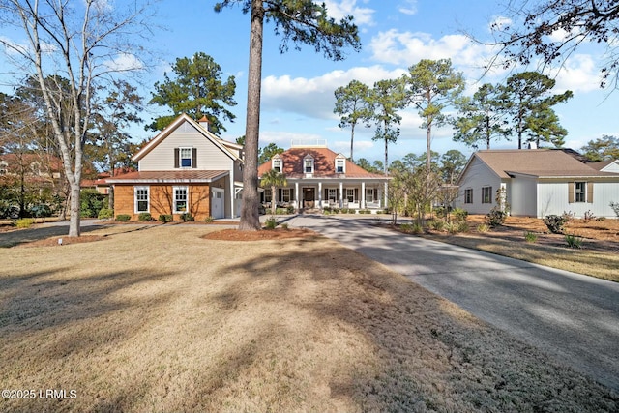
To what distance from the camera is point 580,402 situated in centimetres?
194

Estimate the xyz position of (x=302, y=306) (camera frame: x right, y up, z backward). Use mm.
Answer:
(-94, -1286, -3736)

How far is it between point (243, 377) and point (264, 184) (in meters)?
21.6

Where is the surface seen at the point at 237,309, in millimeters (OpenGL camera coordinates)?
(-913, -1298, -3666)

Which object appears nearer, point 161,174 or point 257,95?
point 257,95

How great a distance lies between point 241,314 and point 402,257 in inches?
184

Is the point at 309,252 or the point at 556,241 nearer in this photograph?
the point at 309,252

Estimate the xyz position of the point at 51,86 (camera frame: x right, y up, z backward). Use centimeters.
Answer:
(-1077, 501, -1209)

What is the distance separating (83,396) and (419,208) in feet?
41.8

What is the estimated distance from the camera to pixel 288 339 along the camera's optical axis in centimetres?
282

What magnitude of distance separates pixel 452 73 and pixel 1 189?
36.8m

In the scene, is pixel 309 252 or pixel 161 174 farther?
pixel 161 174

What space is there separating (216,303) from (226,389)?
1.90 meters

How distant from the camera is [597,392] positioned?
206 cm

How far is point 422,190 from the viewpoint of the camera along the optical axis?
12547 millimetres

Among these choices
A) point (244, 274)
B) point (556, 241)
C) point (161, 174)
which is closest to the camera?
point (244, 274)

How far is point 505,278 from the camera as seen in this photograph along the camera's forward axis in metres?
5.16

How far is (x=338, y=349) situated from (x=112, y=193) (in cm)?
2849

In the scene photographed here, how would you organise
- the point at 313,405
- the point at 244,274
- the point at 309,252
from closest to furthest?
the point at 313,405 → the point at 244,274 → the point at 309,252

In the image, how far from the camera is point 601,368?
7.77 ft

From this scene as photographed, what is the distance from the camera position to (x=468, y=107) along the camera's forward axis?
3095 cm

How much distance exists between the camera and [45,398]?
2.04 meters

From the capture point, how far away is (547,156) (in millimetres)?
23406
